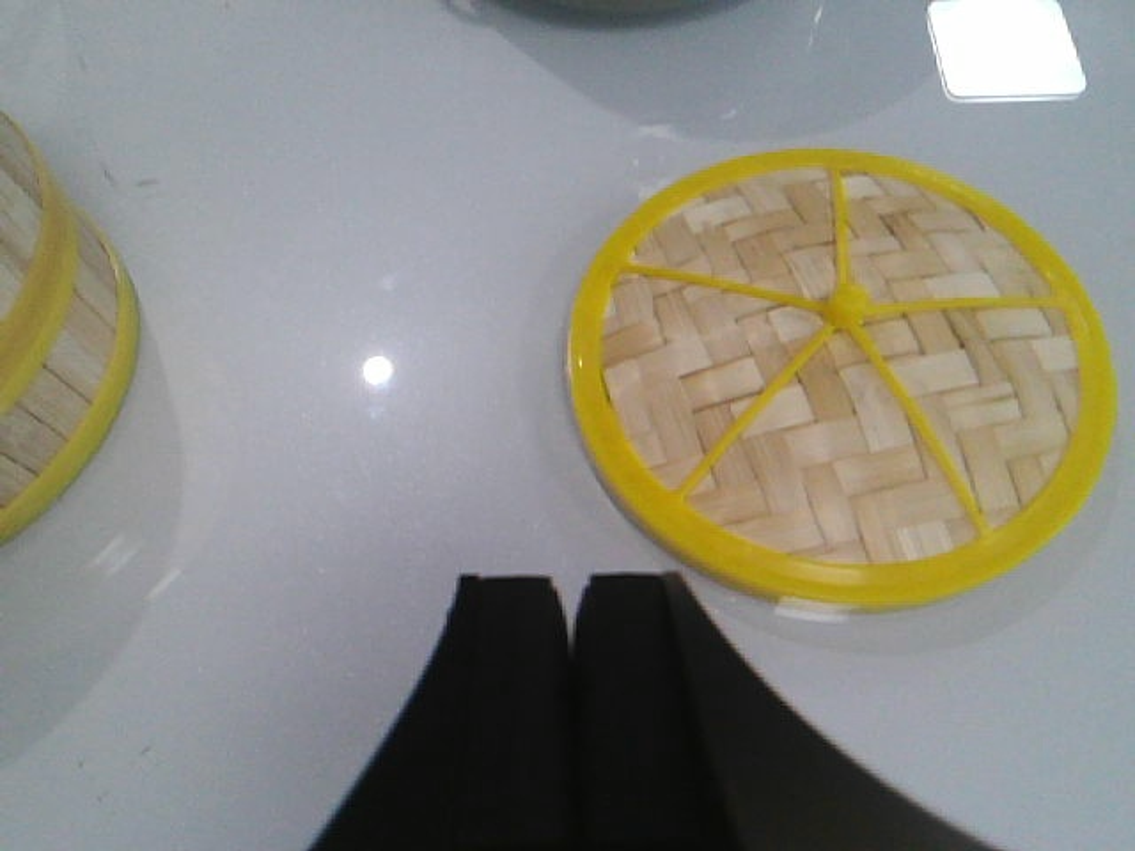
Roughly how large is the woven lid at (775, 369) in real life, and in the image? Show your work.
Physical size: about 21.5 cm
Opposite edges: (571, 346), (1112, 408)
Size in pixels = sqrt((1112 - 571)^2 + (408 - 346)^2) = 545 px
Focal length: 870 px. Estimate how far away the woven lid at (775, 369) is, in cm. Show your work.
Depth = focal length * physical size / size in pixels = 870 * 21.5 / 545 = 34.3 cm
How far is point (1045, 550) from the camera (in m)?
0.343
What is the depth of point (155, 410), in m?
0.388
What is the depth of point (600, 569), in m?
0.346
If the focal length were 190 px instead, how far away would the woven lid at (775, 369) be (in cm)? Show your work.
Depth = focal length * physical size / size in pixels = 190 * 21.5 / 545 = 7.5 cm
